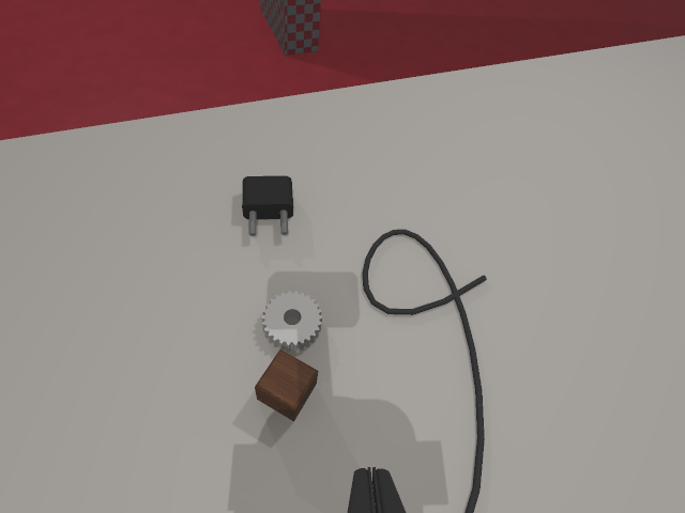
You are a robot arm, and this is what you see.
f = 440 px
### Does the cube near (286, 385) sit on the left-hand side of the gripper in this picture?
Yes

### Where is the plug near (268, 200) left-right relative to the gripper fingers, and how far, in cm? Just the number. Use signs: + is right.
-5.5

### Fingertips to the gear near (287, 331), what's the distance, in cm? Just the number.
10.3

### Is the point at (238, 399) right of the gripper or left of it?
left

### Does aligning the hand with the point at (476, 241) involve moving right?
Yes

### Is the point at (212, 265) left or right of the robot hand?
left

